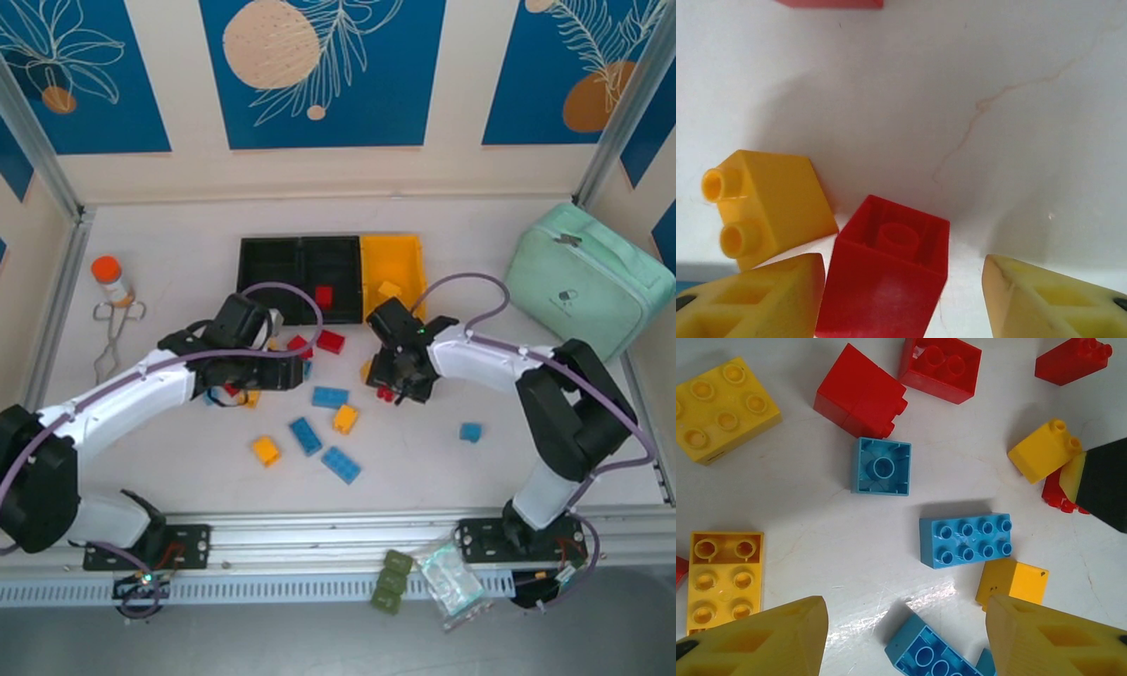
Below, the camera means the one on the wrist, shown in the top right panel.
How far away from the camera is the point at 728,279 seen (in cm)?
7.2

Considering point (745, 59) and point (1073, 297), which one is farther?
point (745, 59)

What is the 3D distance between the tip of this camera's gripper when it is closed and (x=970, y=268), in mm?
27

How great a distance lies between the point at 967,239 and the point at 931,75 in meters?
0.059

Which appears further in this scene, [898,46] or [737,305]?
[898,46]

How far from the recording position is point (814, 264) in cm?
8.6

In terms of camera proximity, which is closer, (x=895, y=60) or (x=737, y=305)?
(x=737, y=305)

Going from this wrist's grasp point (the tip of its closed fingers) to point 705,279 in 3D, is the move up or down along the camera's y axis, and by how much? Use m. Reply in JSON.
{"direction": "down", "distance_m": 0.021}

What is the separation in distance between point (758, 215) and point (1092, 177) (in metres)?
0.102

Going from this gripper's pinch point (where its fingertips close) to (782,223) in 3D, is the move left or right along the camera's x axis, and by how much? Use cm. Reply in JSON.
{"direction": "left", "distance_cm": 3.6}

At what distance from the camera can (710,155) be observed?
11.2cm

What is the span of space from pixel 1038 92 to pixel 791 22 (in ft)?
0.268

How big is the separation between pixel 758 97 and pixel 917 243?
0.077 m

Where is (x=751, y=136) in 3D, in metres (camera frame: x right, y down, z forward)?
(-0.057, -0.012, 0.106)

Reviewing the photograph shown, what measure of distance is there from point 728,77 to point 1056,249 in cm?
13.3

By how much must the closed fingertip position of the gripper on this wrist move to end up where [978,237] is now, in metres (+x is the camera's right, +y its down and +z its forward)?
(0.027, -0.009, 0.006)

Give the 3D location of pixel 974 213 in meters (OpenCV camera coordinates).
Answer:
(0.026, 0.016, 0.097)

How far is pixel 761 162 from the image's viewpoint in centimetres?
8.5

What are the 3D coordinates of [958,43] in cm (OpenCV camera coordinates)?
(1.7, -3.8, 8.3)

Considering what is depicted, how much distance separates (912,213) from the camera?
0.097 m

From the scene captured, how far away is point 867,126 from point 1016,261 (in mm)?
65

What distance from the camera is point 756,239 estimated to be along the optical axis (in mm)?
79

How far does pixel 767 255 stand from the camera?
3.11 inches

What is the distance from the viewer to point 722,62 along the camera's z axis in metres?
0.099

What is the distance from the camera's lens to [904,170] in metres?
0.098
